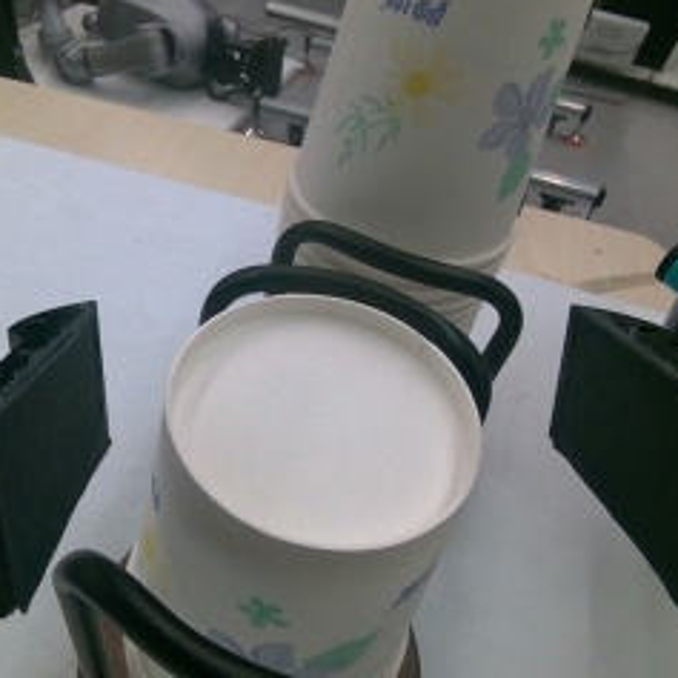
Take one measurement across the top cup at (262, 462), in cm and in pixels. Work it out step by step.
True span ~ 5.1 cm
Opposite edges: (164, 422), (444, 538)
Span in pixels = sqrt((444 - 164)**2 + (538 - 422)**2) = 303 px
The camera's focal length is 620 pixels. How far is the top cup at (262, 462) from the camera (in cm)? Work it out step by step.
Depth = focal length * true span / span in pixels = 620 * 5.1 / 303 = 10.4 cm
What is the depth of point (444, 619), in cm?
22.2
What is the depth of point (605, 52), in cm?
229.5
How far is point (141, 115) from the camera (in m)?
0.49
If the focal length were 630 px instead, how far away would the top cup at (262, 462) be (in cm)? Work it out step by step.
Depth = focal length * true span / span in pixels = 630 * 5.1 / 303 = 10.6 cm
